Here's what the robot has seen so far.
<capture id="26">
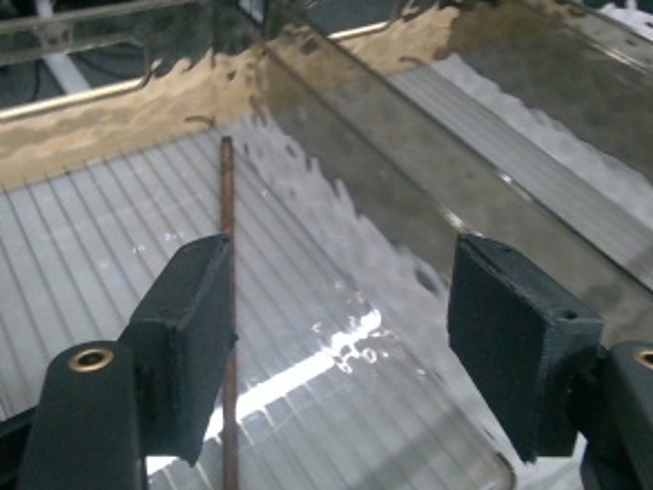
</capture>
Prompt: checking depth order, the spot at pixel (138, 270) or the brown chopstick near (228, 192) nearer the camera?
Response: spot at pixel (138, 270)

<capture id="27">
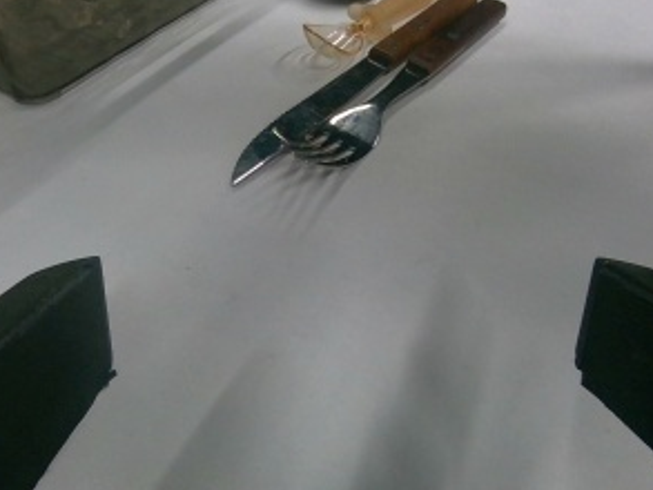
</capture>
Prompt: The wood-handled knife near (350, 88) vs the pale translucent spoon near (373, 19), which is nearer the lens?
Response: wood-handled knife

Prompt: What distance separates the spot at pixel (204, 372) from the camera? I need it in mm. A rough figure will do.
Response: 133

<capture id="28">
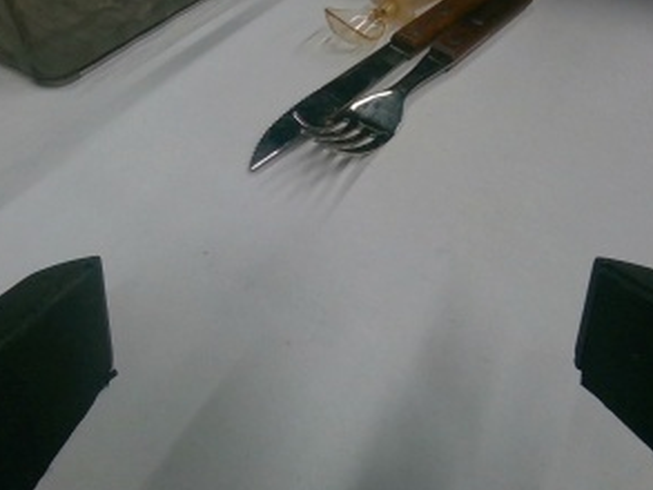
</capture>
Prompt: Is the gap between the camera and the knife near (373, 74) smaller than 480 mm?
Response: Yep

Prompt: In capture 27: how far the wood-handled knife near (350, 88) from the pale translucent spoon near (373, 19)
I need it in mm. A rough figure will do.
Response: 59

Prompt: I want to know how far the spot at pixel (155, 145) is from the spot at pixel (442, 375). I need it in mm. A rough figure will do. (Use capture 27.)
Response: 133

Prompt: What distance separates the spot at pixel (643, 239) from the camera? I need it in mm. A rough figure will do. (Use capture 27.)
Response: 190

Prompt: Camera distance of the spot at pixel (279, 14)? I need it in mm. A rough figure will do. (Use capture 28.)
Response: 245

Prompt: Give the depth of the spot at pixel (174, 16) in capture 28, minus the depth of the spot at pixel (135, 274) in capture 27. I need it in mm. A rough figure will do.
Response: 82

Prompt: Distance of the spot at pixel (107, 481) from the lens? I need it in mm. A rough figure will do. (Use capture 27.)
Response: 113

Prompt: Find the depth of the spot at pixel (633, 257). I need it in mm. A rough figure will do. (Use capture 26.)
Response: 286

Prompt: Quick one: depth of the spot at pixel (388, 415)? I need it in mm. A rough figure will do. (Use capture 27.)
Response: 134

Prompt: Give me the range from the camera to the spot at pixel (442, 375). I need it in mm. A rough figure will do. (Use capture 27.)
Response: 143

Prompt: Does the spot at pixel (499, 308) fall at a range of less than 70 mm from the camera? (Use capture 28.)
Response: Nope

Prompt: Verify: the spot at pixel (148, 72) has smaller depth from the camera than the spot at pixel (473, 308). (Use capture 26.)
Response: Nope

